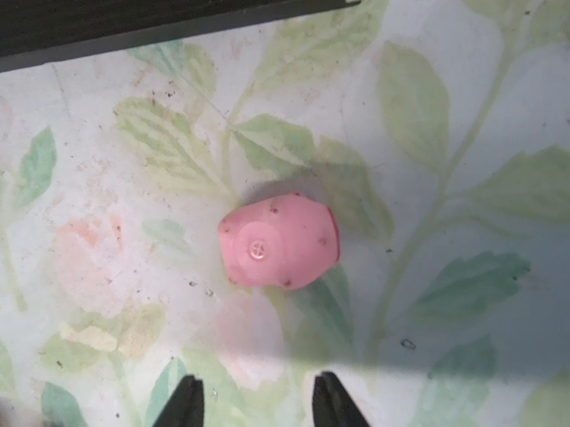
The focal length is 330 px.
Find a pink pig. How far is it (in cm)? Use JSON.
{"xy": [279, 236], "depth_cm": 11.1}
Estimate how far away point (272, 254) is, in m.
0.113
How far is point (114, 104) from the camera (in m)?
0.149
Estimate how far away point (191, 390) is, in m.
0.085
